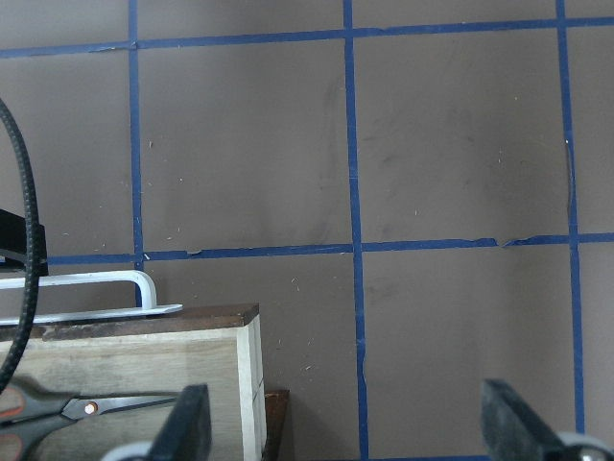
In this picture, how far from the camera is the scissors? Use a full sentence. -> The distance from the camera to the scissors is 361 mm.
For alignment with the scissors, how should the TCP move across and up or down in its own frame? Use a full sentence. -> Along its own axes, the gripper should go toward the scissors by 239 mm to the left and 111 mm down.
